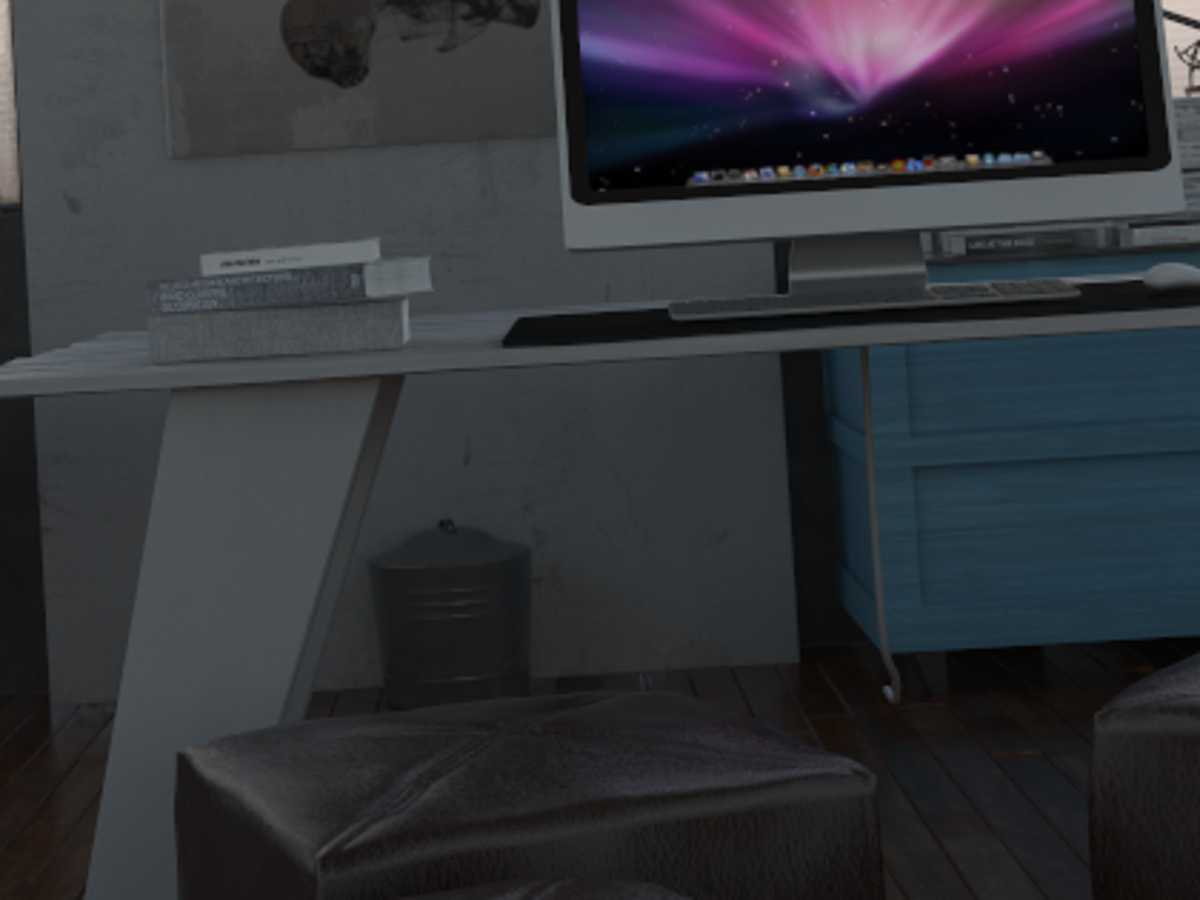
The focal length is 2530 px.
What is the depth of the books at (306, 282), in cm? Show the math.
Opposite edges: (148, 301), (430, 277)
Actual span ~ 31.0 cm
Apparent span = sqrt((430 - 148)**2 + (301 - 277)**2) = 283 px
Distance from the camera = focal length * actual span / apparent span = 2530 * 31.0 / 283 = 277.1 cm
